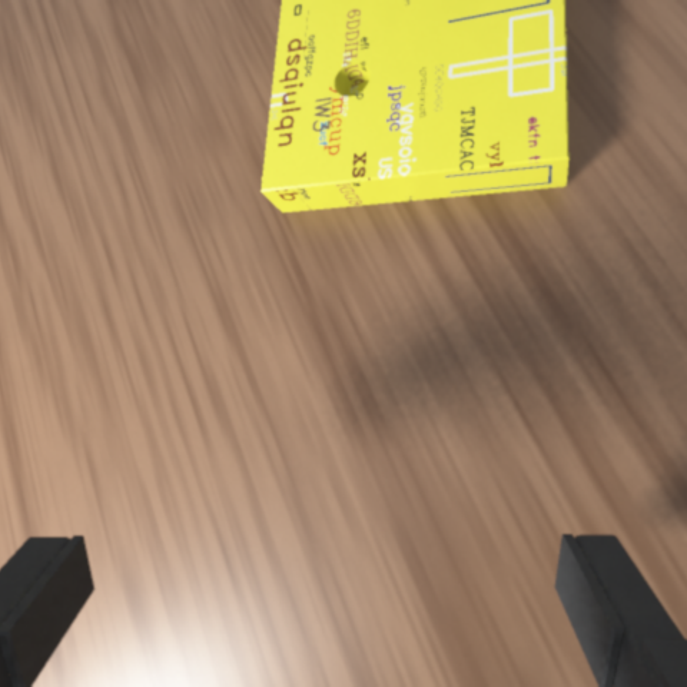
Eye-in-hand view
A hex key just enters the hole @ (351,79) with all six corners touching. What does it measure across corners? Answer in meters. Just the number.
0.013
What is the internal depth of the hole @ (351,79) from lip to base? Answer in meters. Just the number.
0.009
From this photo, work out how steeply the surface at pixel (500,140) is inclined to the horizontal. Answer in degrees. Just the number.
0
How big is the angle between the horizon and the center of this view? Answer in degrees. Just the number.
66
